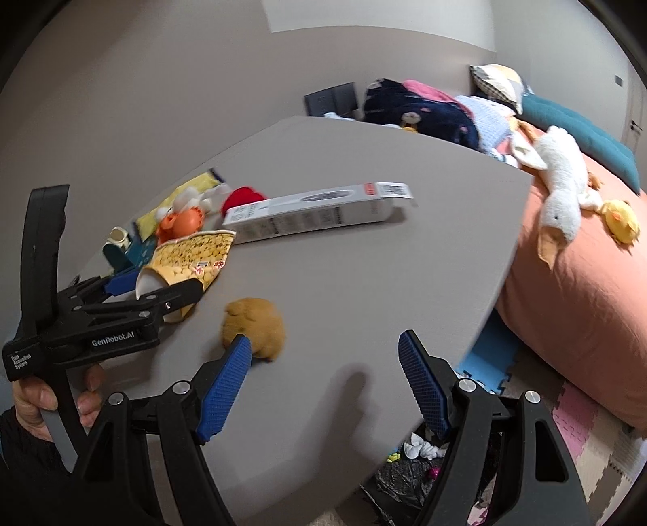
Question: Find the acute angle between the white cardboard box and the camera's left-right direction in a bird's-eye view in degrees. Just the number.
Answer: 1

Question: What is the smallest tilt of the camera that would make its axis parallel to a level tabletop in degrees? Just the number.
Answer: 49

